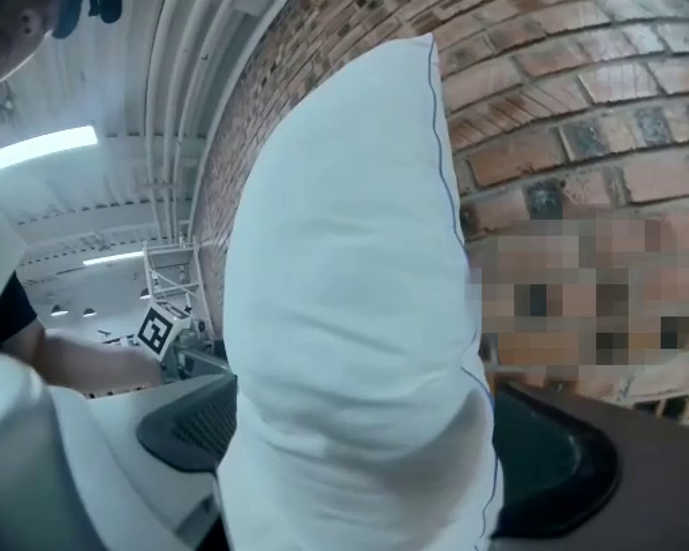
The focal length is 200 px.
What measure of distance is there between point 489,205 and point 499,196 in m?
0.018

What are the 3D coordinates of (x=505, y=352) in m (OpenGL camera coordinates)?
(0.220, -0.105, -0.220)

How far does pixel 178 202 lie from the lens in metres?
2.649

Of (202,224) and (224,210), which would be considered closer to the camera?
(224,210)

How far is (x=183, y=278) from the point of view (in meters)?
2.468

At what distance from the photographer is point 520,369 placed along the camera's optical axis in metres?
0.205

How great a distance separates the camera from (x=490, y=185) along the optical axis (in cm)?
21.1

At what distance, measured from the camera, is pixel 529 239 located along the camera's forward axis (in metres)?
0.187

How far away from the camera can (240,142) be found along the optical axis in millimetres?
812

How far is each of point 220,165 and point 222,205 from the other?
0.282 meters

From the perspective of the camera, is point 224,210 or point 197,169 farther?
point 197,169

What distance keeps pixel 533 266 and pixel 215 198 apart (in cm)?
161.1

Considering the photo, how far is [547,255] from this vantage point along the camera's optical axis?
17.4cm

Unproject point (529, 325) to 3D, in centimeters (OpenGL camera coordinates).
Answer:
(23.4, -6.2, -19.6)

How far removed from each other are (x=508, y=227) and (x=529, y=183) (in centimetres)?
6.0

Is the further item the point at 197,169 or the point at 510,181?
the point at 197,169

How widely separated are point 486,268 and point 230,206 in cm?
113.8

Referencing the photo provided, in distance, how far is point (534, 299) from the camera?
19.0 cm

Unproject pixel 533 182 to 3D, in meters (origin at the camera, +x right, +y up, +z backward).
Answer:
(0.220, 0.113, -0.172)

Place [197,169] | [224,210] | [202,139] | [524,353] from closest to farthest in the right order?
[524,353]
[224,210]
[202,139]
[197,169]

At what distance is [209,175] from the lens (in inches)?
54.98

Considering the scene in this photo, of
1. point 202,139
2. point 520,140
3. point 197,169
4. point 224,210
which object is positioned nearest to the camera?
point 520,140

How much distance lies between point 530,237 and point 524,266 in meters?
0.035
